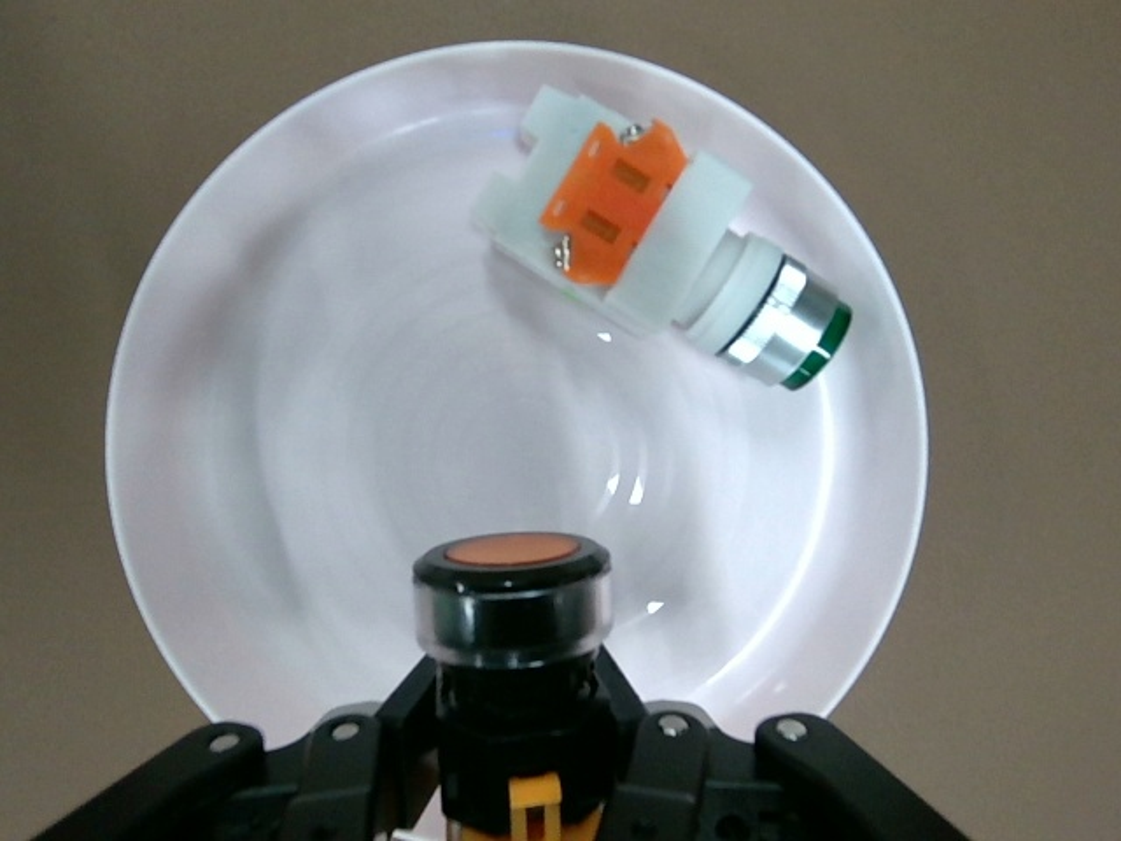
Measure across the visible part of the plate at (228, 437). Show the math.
Real span ≈ 18.2 cm
Edge pixels: (109, 399), (922, 384)
Span in the image = √((922 - 109)² + (399 - 384)²) = 813 px
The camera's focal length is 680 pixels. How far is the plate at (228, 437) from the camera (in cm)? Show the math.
Distance = focal length · real span / span in the image = 680 · 18.2 / 813 = 15.2 cm
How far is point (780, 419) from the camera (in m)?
0.168
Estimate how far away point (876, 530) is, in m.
0.162
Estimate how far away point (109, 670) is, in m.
0.171
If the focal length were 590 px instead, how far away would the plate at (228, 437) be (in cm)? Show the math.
Distance = focal length · real span / span in the image = 590 · 18.2 / 813 = 13.2 cm
